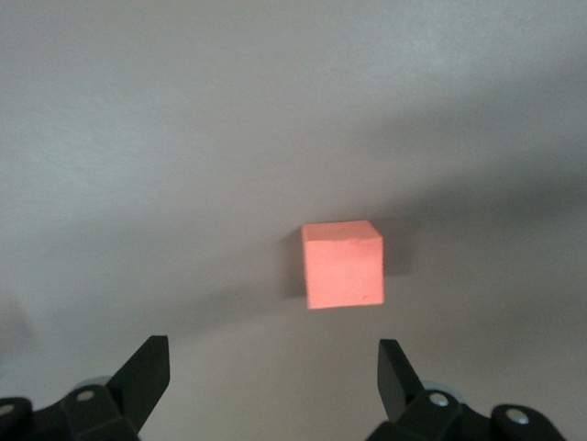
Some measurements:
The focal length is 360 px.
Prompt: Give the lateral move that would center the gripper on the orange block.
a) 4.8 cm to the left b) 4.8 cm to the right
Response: b)

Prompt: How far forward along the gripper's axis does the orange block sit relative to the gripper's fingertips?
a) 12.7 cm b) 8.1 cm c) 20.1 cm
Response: a)

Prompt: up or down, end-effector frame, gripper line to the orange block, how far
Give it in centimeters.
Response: 1.7 cm up.

